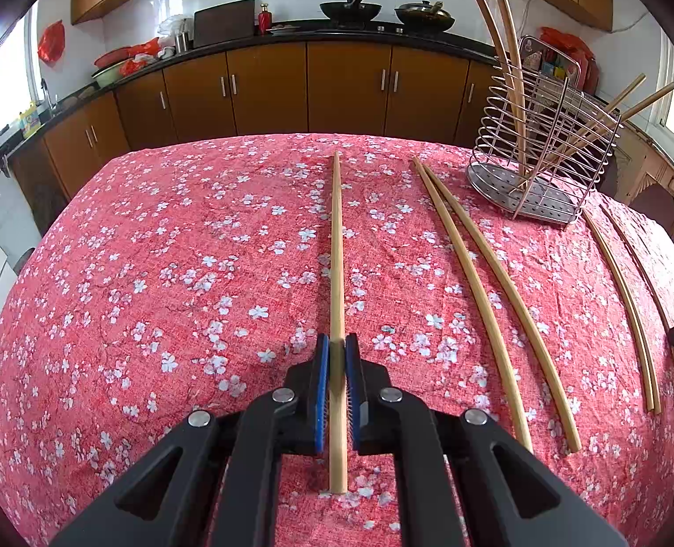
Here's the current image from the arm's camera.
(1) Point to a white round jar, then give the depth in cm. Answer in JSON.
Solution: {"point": null, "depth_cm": null}
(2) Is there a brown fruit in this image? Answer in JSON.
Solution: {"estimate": false}
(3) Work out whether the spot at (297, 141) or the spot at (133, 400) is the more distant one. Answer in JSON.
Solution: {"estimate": "spot at (297, 141)"}
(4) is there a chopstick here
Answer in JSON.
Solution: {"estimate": true}
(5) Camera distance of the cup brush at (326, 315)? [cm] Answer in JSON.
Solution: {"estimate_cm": null}
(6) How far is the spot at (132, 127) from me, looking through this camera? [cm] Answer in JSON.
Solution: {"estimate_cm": 108.9}
